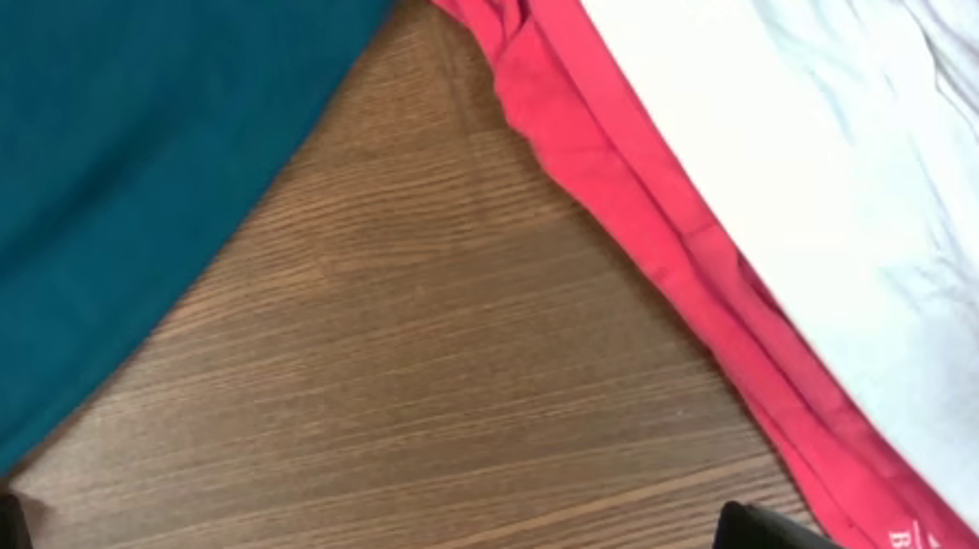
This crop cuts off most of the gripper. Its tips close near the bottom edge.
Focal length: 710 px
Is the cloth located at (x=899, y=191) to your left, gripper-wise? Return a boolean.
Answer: false
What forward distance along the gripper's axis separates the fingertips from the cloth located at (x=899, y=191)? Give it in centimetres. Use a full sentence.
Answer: Depth-wise, along the approach, the cloth located at (x=899, y=191) lies in front of the fingers by 18.7 cm.
